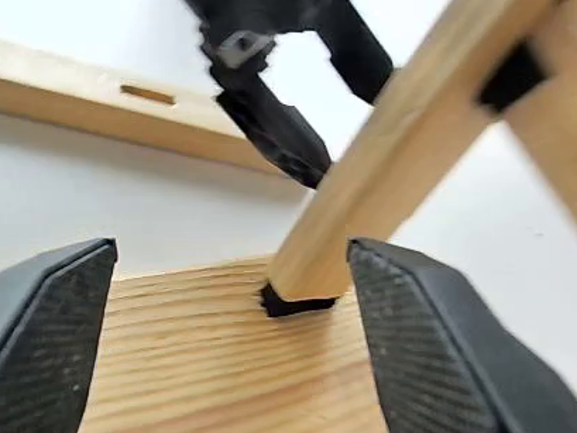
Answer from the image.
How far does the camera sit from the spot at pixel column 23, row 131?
7.9 in or so.
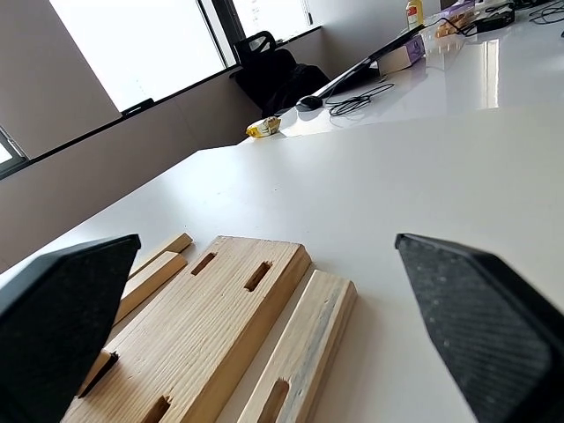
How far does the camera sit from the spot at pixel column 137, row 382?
8.2 in or so.
